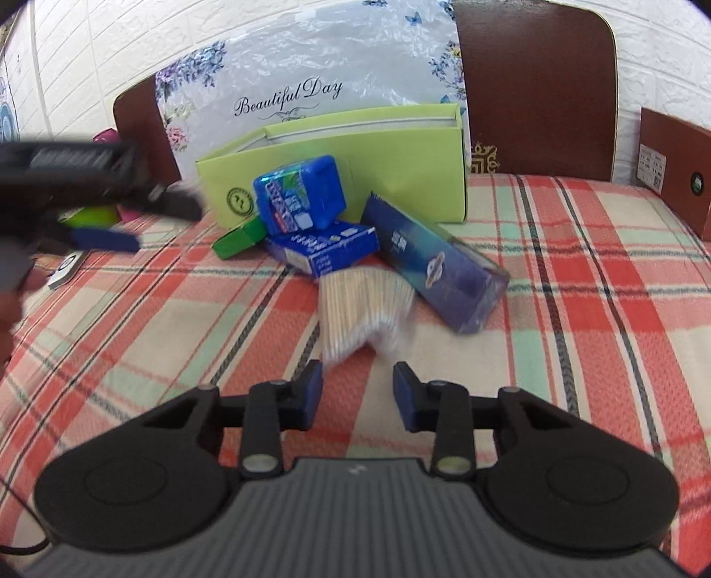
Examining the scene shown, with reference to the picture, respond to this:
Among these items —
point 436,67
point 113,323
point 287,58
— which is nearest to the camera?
point 113,323

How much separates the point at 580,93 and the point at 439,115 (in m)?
0.19

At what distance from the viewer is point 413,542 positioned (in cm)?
3.8

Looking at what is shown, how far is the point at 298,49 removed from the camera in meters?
0.35

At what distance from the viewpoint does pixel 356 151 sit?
0.867 feet

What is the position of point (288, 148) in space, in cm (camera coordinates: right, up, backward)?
(-6.2, 12.7, -27.7)

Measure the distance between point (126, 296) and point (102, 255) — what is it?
0.19 metres

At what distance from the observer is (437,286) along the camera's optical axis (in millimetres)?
196

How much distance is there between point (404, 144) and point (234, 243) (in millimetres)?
172

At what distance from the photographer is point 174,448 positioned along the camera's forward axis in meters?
0.06

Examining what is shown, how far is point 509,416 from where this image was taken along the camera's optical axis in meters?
0.07

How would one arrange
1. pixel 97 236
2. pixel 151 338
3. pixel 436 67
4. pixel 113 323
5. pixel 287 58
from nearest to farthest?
pixel 97 236 < pixel 151 338 < pixel 113 323 < pixel 436 67 < pixel 287 58

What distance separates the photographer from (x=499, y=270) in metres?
0.18

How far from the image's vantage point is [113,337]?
0.788ft

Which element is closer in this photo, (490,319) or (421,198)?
(490,319)

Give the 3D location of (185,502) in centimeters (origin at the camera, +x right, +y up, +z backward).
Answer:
(-2.8, -3.6, -4.1)

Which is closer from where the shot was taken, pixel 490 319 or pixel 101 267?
pixel 490 319

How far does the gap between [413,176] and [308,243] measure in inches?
4.21

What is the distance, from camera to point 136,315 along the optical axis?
10.30 inches

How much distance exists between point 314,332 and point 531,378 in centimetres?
13.4

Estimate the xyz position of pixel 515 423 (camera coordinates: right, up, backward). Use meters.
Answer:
(0.039, -0.033, -0.069)

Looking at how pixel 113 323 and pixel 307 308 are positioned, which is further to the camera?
pixel 113 323

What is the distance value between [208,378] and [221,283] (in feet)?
0.36
